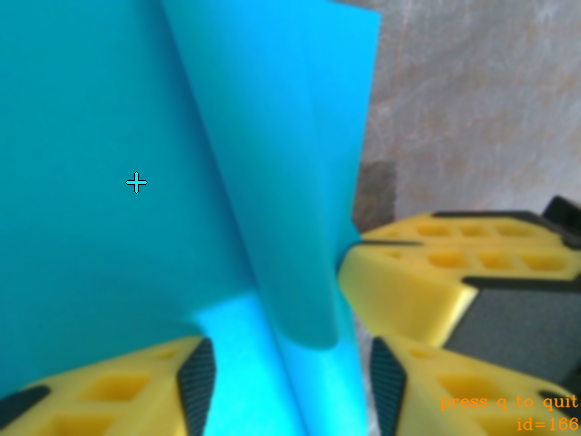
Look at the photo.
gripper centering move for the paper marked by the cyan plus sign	30 mm to the left, then 49 mm up
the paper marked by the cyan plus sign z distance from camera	68 mm
